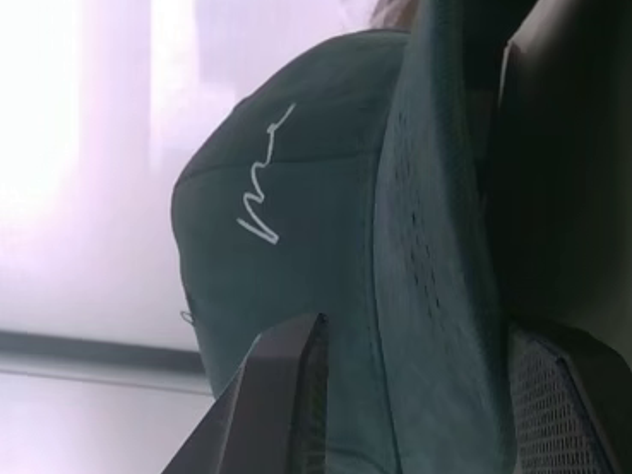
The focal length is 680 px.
is the camera less than 0.4 metres away from the surface at (x=43, y=296)

No

Can you tell how much farther the camera is from the surface at (x=321, y=59) than from the surface at (x=334, y=166)?

About 0.042 metres

Kindly provide the distance between the surface at (x=161, y=391) and the surface at (x=280, y=438).

About 0.851 metres

